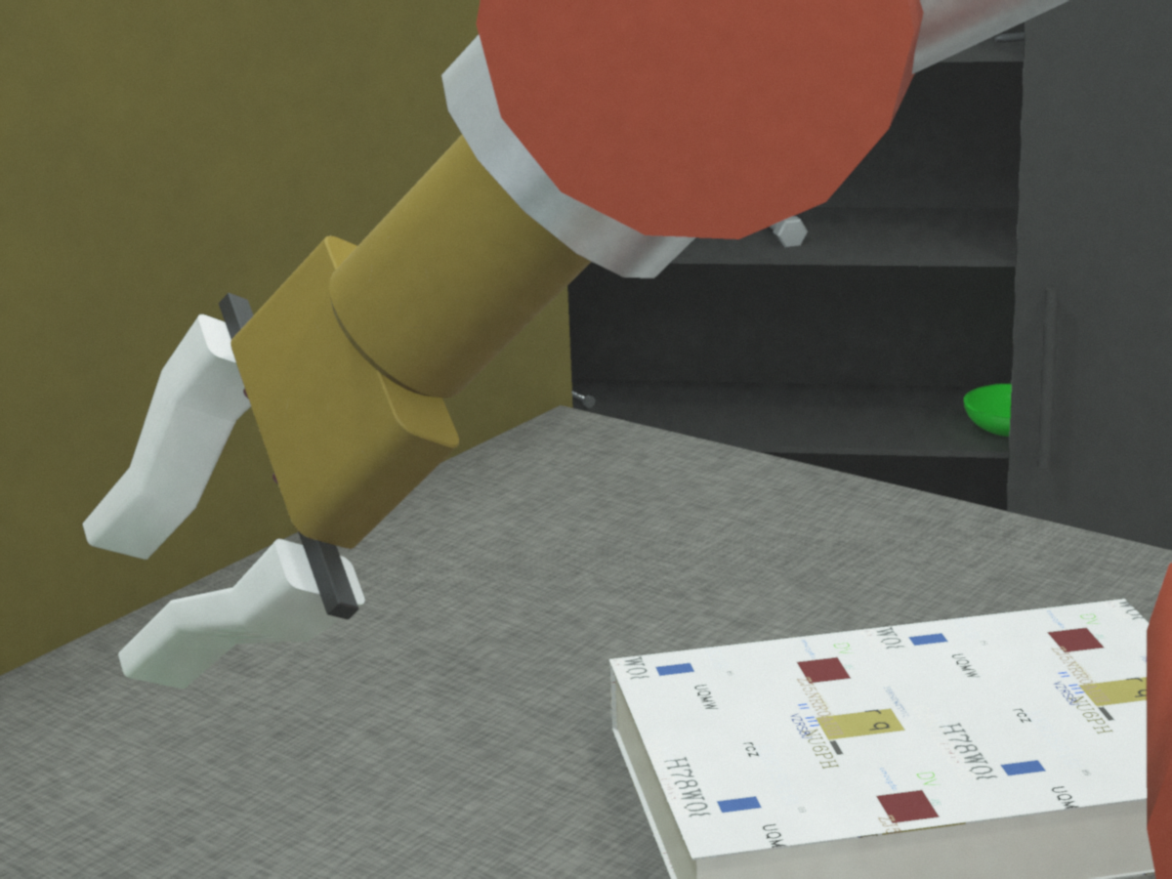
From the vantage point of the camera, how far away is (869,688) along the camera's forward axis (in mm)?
885

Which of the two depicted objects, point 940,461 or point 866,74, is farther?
point 940,461

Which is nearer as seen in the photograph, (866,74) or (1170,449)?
(866,74)

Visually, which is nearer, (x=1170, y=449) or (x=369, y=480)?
(x=369, y=480)

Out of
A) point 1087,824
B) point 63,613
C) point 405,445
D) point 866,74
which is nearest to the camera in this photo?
point 866,74

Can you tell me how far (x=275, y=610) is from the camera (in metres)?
0.601

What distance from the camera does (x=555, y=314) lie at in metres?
1.289

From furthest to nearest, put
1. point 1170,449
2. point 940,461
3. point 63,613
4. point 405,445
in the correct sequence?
point 940,461 > point 1170,449 > point 63,613 > point 405,445

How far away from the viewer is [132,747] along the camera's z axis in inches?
36.68

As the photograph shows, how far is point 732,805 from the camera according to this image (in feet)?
2.634

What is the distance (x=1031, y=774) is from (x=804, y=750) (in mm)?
89

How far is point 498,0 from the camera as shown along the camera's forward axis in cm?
51.2

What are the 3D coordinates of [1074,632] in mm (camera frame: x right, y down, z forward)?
(214, 84, 925)

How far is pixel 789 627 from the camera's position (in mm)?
1016

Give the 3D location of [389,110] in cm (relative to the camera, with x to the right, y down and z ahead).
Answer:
(-10.6, -17.6, 113.7)

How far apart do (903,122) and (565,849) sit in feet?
4.119

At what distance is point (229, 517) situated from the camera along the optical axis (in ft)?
3.611

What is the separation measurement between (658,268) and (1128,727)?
372 millimetres

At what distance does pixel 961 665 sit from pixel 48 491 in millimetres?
432

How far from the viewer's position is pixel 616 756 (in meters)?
0.908

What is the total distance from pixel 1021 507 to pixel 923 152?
1.138 ft

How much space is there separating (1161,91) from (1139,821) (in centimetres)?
106.8

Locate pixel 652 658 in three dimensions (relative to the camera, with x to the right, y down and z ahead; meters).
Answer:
(0.029, 0.095, 0.917)
